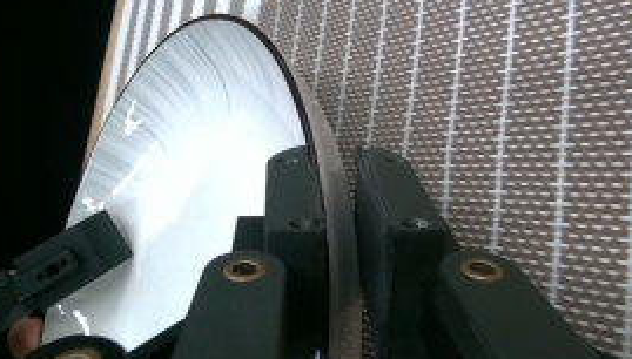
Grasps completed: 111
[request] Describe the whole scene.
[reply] A dark gripper has its jaws on either side of the rim of a shiny white dish with a dark edge. Behind it is a woven surface in brown and white with pale stripes. The upper left corner is black, and a fingertip shows at the lower left.
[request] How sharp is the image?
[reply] Somewhat soft and low resolution.
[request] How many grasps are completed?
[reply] 111 grasps have been completed.
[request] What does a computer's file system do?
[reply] It organizes how files are stored and found on a storage device.
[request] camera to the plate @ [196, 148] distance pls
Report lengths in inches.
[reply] The z-distance from the camera to the plate @ [196, 148] is 7.6 in.
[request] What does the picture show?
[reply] The picture shows a dark gripper at the rim of a glossy white dish over a woven, striped surface.
